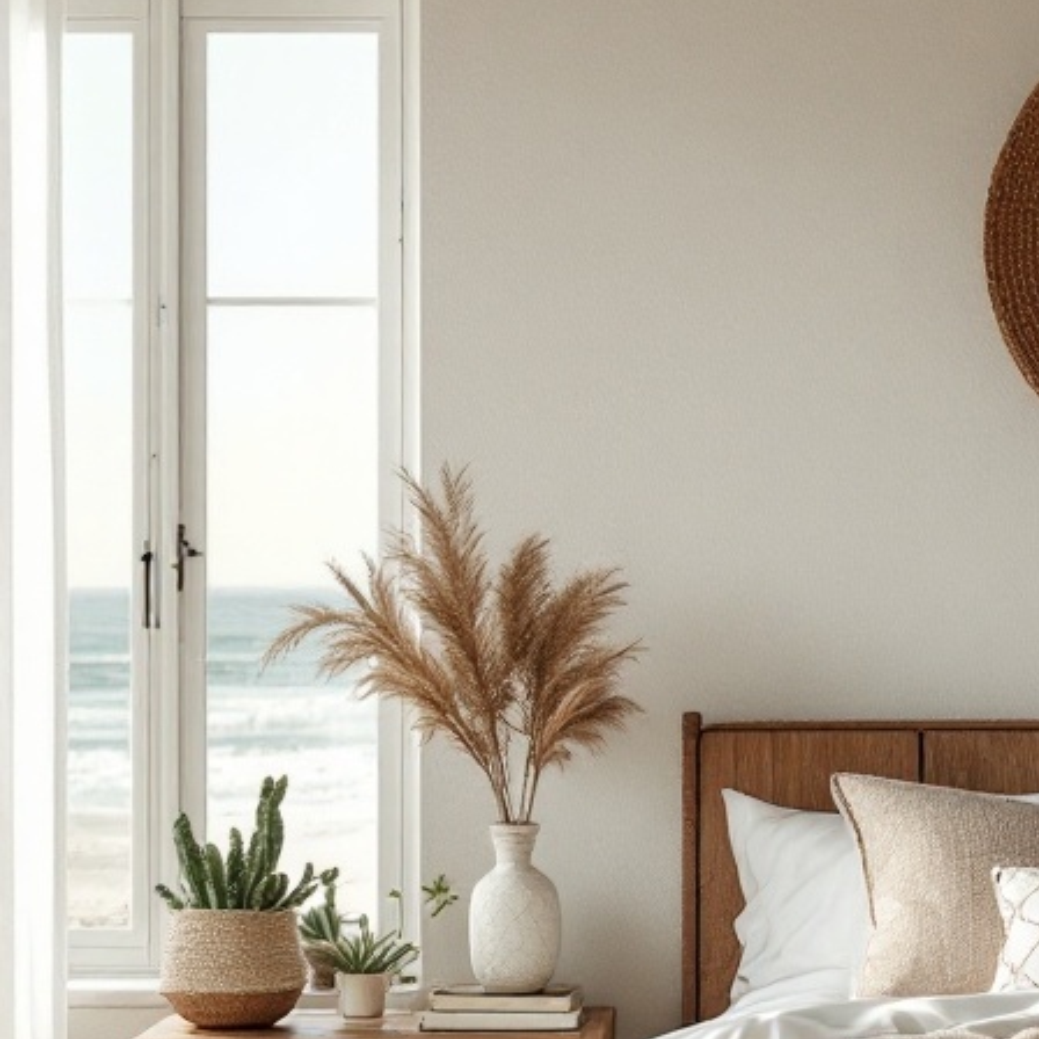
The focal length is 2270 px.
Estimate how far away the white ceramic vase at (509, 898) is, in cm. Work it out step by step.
Opposite edges: (514, 824), (514, 994)
True size ≈ 30.2 cm
Size in the image = 994 - 824 = 170 px
Distance = focal length × true size / size in the image = 2270 × 30.2 / 170 = 403.3 cm
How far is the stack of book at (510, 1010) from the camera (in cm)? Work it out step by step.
Opposite edges: (421, 1010), (582, 1013)
True size ≈ 28.0 cm
Size in the image = √((582 - 421)² + (1013 - 1010)²) = 161 px
Distance = focal length × true size / size in the image = 2270 × 28.0 / 161 = 394.8 cm
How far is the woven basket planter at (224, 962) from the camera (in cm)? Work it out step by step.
Opposite edges: (161, 973), (305, 973)
True size ≈ 25.3 cm
Size in the image = 305 - 161 = 144 px
Distance = focal length × true size / size in the image = 2270 × 25.3 / 144 = 398.8 cm
